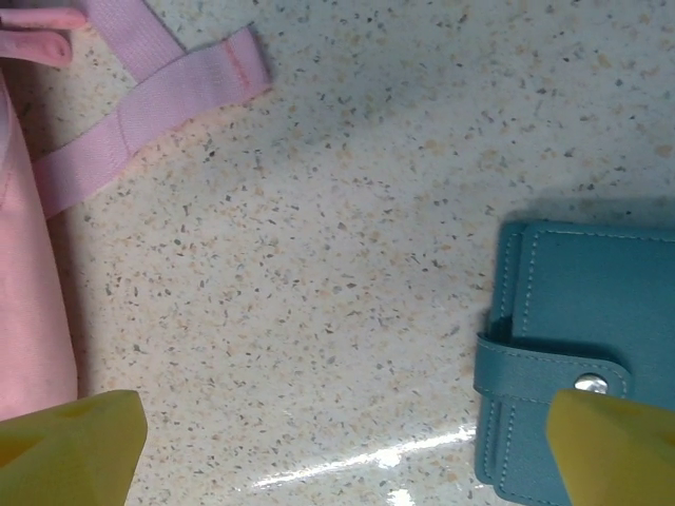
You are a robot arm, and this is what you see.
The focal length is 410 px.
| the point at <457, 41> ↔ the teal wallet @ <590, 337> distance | 0.114 m. |
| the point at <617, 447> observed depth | 0.071 m. |
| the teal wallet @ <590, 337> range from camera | 0.138 m. |
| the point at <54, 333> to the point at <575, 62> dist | 0.235 m. |
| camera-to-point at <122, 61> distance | 0.183 m. |
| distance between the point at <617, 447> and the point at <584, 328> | 0.076 m. |
